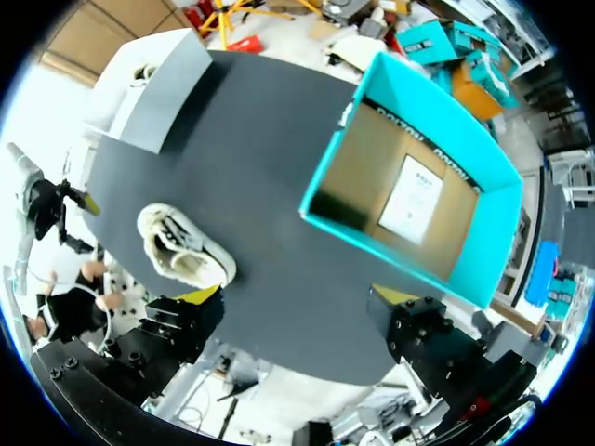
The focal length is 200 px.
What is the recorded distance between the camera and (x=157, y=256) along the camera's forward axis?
30.7cm

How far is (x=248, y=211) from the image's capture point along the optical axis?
1.241 feet

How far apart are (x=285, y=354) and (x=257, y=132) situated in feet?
1.655

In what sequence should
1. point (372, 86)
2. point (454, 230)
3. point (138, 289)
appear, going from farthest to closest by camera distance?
point (138, 289) > point (454, 230) > point (372, 86)

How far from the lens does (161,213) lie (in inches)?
13.39

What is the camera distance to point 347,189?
0.365m

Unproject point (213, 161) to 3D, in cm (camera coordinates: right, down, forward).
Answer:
(-17.7, -12.4, 37.7)

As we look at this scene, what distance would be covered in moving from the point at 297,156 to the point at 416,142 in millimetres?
268

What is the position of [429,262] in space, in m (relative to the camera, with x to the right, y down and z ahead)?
(0.295, 0.095, 0.361)

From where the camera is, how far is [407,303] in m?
0.082

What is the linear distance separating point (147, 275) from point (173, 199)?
9.03 inches

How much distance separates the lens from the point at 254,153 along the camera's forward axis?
0.373 metres

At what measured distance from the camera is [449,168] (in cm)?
34.8

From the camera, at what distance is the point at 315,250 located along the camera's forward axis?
0.376 meters

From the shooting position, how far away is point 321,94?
0.360 meters

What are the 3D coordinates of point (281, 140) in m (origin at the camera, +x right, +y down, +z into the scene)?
(-0.031, -0.157, 0.369)

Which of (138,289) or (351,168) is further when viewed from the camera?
(138,289)

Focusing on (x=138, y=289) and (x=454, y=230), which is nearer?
(x=454, y=230)

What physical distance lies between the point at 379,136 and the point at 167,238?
456mm

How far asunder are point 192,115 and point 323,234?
406 millimetres

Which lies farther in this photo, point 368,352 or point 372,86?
point 368,352

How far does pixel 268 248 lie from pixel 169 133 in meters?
0.374

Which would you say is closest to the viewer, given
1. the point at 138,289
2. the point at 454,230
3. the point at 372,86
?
the point at 372,86
